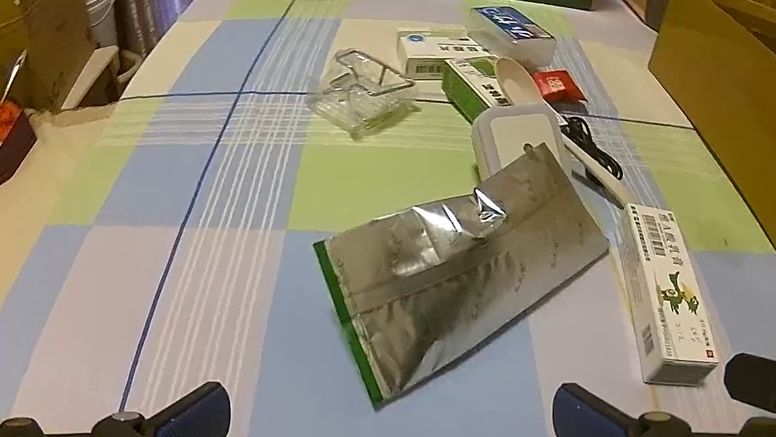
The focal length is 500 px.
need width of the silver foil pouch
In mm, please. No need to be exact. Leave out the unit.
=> 77
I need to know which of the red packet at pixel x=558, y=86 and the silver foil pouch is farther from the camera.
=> red packet
